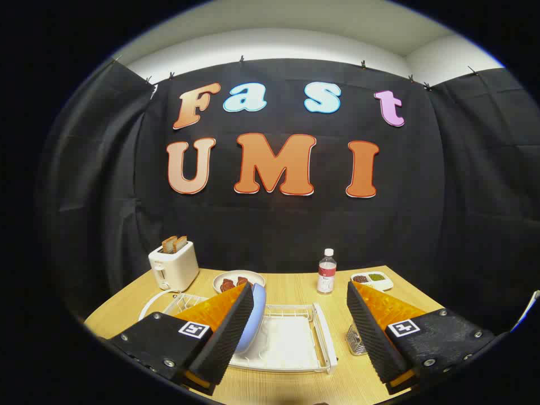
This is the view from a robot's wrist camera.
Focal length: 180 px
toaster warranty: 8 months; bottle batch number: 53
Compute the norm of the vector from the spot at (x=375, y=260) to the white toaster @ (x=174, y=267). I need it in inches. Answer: They're about 34.4 inches apart.
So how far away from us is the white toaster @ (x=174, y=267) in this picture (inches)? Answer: It's about 19.9 inches away.
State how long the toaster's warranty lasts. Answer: The toaster's warranty lasts 8 months.
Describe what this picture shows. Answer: A two-jawed gripper reaches over a wooden table holding a toaster, a bottle and some dishes, in front of a black curtain decorated with large letters.
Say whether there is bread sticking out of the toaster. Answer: Yes, there is.
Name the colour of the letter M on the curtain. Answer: The letter M is orange.
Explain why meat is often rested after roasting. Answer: Resting lets the juices settle so that less of them runs out when the meat is cut.
